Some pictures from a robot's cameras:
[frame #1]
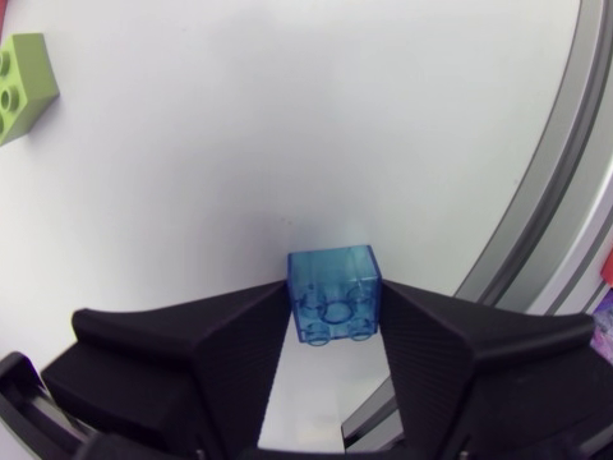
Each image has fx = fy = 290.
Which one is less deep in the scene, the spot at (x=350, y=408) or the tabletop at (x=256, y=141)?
tabletop at (x=256, y=141)
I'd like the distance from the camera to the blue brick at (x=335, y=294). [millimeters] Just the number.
96
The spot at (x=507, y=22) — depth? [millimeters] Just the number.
64
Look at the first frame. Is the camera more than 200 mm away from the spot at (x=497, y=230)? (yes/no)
no
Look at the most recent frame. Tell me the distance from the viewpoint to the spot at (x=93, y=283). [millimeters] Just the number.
116
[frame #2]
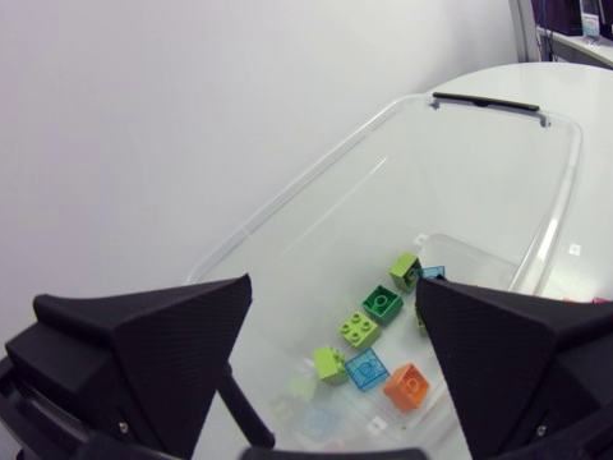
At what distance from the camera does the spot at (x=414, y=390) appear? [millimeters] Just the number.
206
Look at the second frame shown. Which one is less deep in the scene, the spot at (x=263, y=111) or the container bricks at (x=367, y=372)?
container bricks at (x=367, y=372)
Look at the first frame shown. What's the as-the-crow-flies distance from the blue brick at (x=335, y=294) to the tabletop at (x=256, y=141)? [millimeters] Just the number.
57
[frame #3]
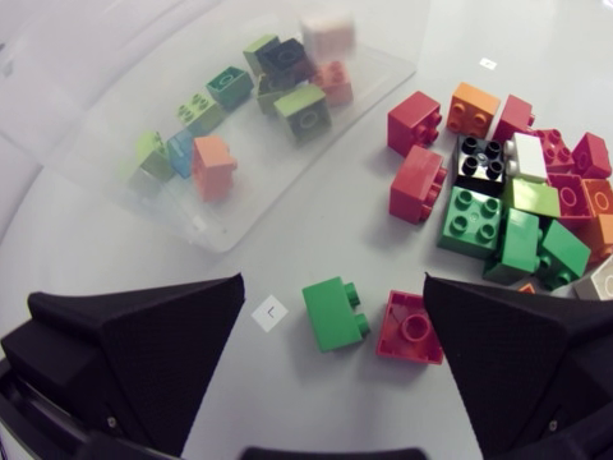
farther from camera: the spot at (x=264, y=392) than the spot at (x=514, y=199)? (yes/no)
yes
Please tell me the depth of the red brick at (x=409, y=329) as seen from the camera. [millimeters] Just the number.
127
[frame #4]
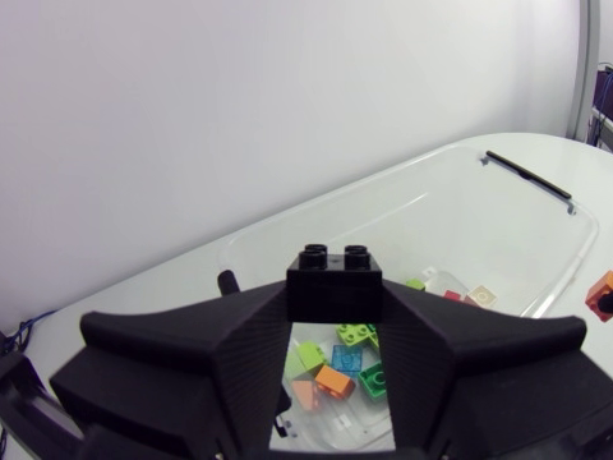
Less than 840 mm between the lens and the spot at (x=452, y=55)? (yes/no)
yes
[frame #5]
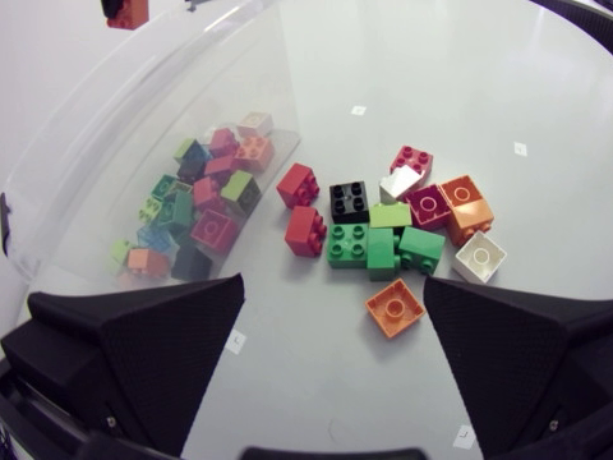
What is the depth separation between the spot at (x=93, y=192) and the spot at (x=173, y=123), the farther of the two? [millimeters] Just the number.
34
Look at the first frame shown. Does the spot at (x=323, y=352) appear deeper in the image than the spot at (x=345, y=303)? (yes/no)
yes
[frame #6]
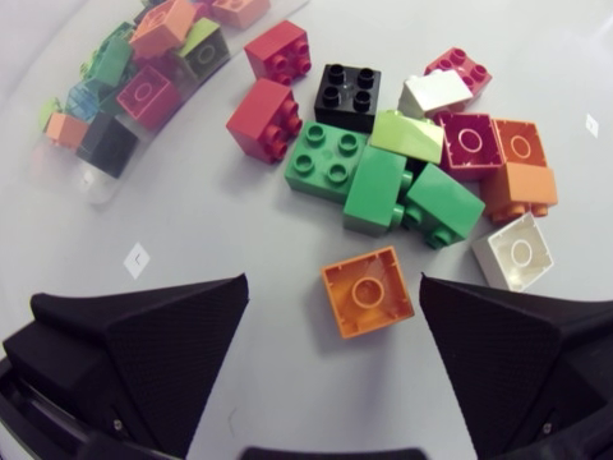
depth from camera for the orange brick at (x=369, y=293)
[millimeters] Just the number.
119
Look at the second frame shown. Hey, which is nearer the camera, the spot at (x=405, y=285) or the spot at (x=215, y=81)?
spot at (x=405, y=285)
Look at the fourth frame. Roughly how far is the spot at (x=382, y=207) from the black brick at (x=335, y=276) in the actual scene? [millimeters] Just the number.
188
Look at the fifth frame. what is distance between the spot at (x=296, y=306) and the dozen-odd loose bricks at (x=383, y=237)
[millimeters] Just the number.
90
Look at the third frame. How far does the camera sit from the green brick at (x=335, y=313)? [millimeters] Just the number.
125
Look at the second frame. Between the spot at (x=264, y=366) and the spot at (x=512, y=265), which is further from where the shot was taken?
spot at (x=512, y=265)
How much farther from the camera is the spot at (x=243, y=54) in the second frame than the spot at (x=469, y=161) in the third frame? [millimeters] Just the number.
253
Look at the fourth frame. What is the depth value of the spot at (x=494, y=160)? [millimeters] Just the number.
242
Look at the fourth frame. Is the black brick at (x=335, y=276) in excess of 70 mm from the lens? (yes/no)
yes
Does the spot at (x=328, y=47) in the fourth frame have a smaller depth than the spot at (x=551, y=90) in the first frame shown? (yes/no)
no
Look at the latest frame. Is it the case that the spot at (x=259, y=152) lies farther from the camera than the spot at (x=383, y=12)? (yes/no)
no
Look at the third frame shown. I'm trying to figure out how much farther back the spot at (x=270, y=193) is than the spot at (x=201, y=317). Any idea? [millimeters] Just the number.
102
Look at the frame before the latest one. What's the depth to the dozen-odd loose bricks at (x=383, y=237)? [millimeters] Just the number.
207
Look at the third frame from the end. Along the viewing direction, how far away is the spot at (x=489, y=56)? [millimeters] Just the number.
560
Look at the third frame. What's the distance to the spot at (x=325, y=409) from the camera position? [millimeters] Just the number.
136
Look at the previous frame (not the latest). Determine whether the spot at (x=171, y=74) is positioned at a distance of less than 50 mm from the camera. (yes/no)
no
